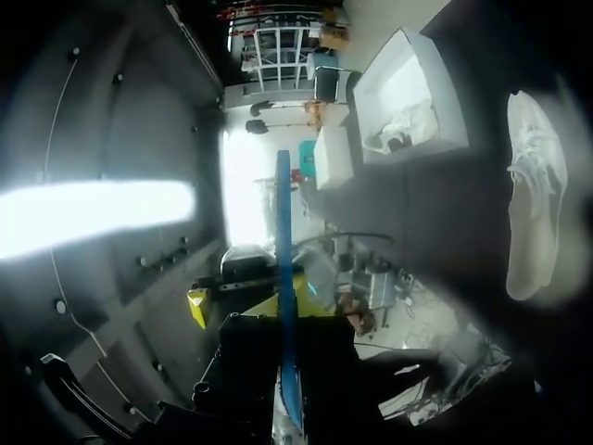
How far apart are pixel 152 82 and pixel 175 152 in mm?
1551

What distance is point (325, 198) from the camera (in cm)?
176.6

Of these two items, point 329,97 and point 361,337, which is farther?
point 361,337

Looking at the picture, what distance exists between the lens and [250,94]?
4096mm

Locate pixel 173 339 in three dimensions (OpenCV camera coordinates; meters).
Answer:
(-2.196, 2.183, 2.722)

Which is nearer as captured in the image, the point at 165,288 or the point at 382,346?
the point at 382,346

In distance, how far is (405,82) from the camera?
37.4 cm

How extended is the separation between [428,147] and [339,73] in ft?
4.348

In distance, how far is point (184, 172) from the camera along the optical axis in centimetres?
362.9

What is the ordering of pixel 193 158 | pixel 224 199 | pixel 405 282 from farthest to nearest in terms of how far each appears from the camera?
pixel 224 199 → pixel 193 158 → pixel 405 282

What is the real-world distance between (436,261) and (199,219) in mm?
4909

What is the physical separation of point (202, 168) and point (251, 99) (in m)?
2.124

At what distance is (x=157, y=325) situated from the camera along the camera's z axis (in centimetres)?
236.7

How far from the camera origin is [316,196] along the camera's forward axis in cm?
222.9

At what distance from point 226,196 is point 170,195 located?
5.435 ft

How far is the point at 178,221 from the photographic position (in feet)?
11.515

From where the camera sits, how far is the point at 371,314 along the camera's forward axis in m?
2.428

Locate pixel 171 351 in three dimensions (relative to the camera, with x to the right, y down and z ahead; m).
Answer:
(-2.220, 2.398, 2.577)

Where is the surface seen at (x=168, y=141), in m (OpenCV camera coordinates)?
(-2.240, -1.507, 2.848)

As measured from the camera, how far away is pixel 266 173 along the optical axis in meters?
4.395

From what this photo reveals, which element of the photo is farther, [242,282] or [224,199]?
[224,199]

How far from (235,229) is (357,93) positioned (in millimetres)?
4446

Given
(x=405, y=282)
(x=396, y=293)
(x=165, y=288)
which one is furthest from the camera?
(x=165, y=288)
